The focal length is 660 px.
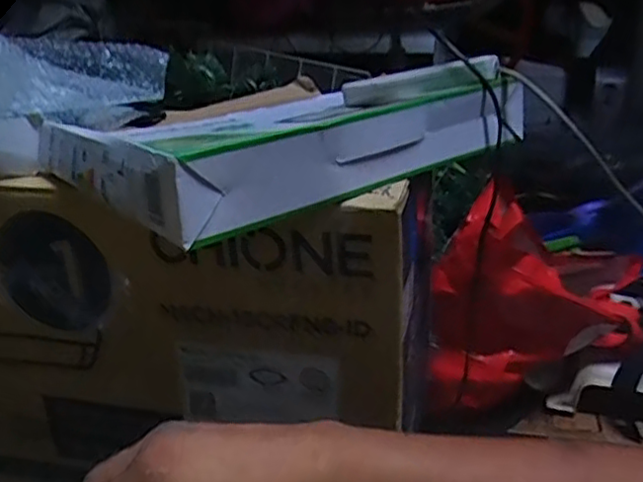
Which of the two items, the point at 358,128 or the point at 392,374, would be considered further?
the point at 392,374

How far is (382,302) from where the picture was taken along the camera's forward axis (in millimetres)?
525

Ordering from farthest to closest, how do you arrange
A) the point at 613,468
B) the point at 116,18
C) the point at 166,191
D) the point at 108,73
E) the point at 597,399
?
the point at 116,18 → the point at 597,399 → the point at 108,73 → the point at 166,191 → the point at 613,468

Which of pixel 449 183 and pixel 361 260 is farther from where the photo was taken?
pixel 449 183

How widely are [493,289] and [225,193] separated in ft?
1.869

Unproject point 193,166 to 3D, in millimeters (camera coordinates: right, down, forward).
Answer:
(-80, -46, 409)

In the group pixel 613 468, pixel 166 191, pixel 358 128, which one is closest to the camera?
pixel 613 468

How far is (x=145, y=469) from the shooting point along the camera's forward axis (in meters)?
0.350

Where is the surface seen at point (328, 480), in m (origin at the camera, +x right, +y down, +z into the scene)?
(0.004, 0.127, 0.349)

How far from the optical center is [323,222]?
51.1 centimetres

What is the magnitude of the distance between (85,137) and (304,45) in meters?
0.919

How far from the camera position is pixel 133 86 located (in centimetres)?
76.3

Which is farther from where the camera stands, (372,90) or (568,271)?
(568,271)

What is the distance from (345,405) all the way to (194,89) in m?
0.522

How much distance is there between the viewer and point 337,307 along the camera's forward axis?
1.766 feet

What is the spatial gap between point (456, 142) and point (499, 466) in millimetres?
301

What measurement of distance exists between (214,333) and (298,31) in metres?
0.931

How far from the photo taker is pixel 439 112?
22.00 inches

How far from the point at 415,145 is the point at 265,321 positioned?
0.194m

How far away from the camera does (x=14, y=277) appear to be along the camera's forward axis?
612 millimetres

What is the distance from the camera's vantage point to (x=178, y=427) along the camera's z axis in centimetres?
37.3

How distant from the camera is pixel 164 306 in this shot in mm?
578

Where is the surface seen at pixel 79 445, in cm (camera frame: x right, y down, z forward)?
(-25.2, 21.3, 68.6)
